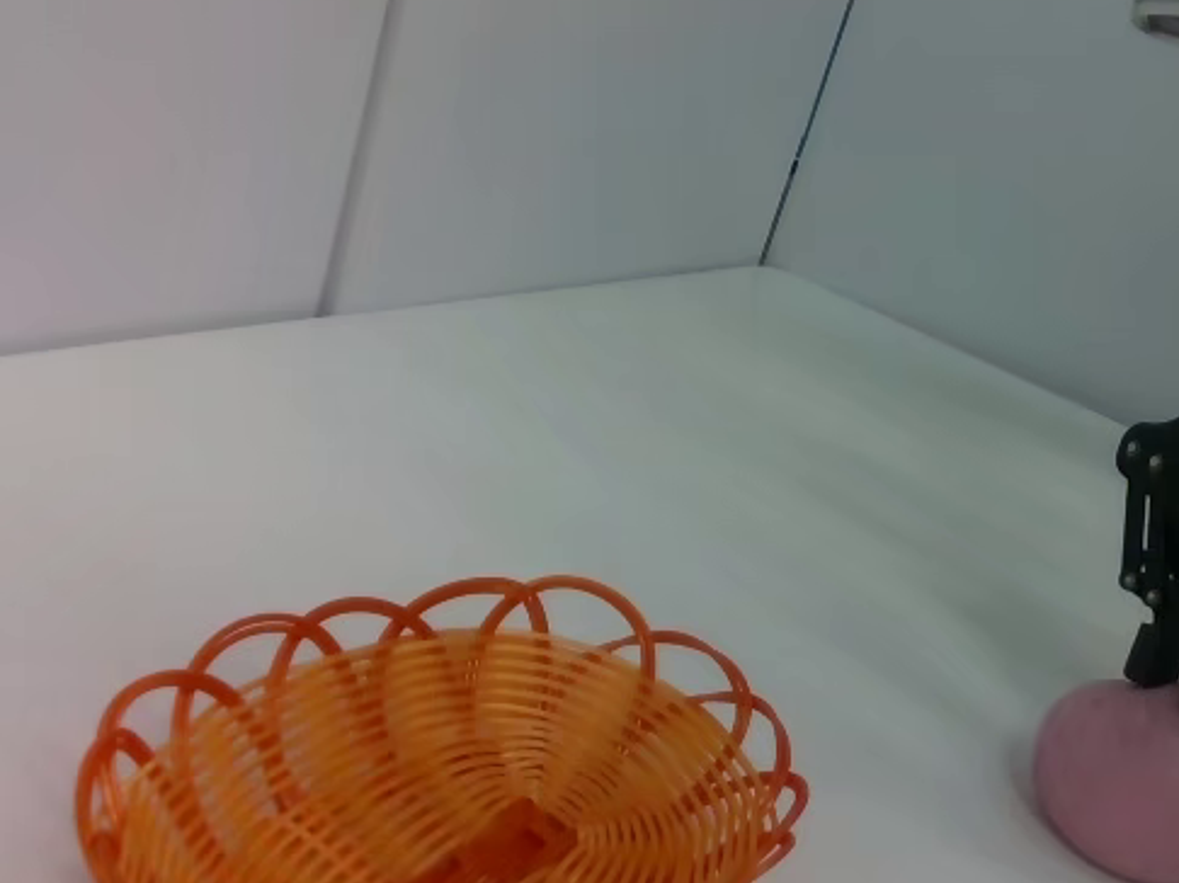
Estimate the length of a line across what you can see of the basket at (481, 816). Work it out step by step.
Real size ≈ 16.7 cm
Edges: (76, 807), (803, 784)
Size in the image = √((803 - 76)² + (807 - 784)²) = 727 px
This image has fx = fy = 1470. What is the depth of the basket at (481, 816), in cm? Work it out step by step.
Depth = focal length · real size / size in the image = 1470 · 16.7 / 727 = 33.8 cm
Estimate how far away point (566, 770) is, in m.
0.376
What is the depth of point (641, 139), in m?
0.748
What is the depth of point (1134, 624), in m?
0.590
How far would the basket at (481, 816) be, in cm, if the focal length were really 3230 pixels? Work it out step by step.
Depth = focal length · real size / size in the image = 3230 · 16.7 / 727 = 74.2 cm
